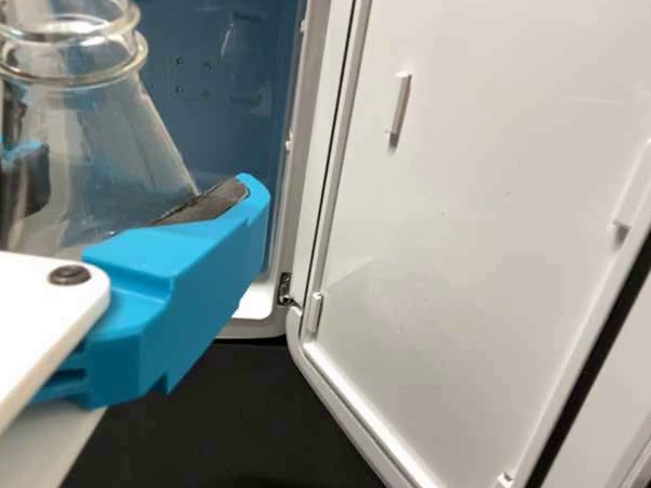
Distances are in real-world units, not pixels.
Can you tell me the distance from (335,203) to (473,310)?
0.137 meters

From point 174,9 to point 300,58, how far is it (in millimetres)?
233

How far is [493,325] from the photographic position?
23.8 cm

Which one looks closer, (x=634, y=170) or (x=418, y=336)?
(x=634, y=170)

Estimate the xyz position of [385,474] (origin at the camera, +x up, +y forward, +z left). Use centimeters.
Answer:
(-15.4, 31.8, -4.0)

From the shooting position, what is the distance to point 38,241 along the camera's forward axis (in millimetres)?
103

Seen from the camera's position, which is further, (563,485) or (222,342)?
(222,342)

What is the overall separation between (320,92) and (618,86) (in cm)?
20.7

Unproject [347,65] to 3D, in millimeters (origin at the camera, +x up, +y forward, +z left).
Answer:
(116, 310, -14)

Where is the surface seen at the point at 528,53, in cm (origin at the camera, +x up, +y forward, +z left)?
(8.3, 21.0, -8.8)

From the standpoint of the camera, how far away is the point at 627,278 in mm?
180

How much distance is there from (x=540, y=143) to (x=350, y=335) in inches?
7.58

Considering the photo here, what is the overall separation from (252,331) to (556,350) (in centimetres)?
28.5

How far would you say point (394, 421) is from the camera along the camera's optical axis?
1.029ft

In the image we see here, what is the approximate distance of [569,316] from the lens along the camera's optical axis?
20.4 centimetres

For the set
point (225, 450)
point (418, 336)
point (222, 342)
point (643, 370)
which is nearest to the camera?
point (643, 370)

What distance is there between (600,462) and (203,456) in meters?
0.242

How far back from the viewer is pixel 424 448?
0.290m

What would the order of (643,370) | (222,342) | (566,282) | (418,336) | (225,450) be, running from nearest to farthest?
1. (643,370)
2. (566,282)
3. (418,336)
4. (225,450)
5. (222,342)

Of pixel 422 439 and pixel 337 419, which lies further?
pixel 337 419

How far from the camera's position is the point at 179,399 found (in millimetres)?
367

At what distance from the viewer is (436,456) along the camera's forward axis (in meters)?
0.282

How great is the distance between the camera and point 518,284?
22.5cm
